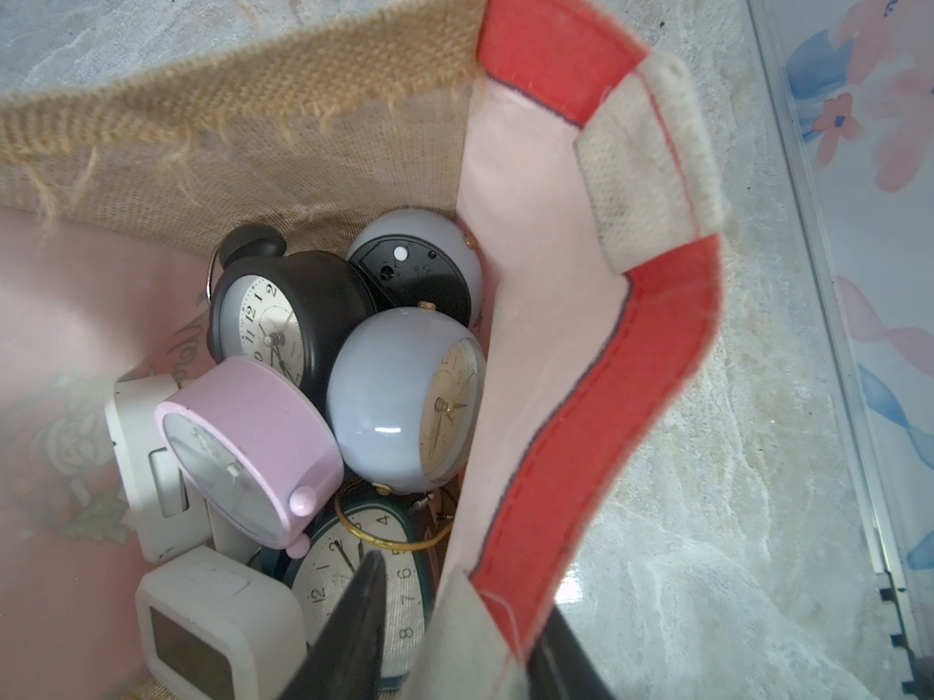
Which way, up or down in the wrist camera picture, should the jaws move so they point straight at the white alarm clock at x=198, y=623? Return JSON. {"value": "down"}
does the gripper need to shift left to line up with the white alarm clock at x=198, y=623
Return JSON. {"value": true}
